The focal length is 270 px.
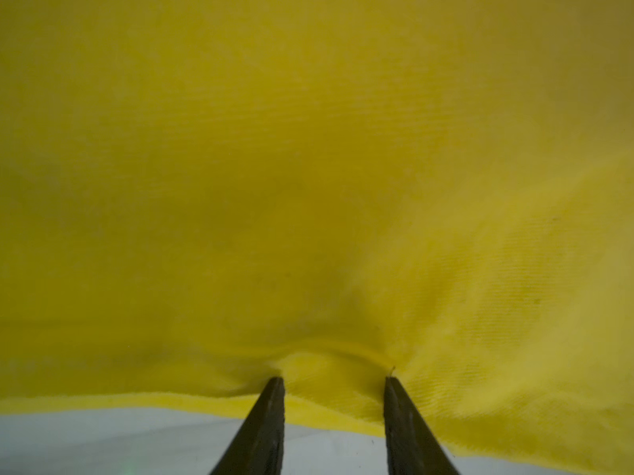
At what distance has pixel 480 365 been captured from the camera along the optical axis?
3.85 inches

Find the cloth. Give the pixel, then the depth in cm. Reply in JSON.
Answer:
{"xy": [304, 164], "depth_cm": 7.4}

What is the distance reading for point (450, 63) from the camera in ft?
0.217

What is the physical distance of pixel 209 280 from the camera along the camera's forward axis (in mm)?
83

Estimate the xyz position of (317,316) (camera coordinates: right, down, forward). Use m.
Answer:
(0.000, 0.025, 0.090)

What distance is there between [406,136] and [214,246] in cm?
6.2

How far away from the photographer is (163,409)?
0.106 metres

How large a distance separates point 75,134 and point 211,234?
0.039m

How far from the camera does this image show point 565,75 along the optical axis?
0.223 ft

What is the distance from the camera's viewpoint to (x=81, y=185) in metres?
0.071

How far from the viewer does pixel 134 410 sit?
0.104 m

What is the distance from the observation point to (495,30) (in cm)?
6.3

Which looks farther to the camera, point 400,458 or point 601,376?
point 601,376

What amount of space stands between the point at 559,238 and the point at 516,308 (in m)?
0.025

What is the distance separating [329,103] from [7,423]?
6.10 inches

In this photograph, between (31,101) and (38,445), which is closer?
(31,101)

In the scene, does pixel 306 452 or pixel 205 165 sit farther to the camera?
pixel 306 452

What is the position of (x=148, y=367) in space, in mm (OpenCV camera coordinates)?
(-58, 41, 92)
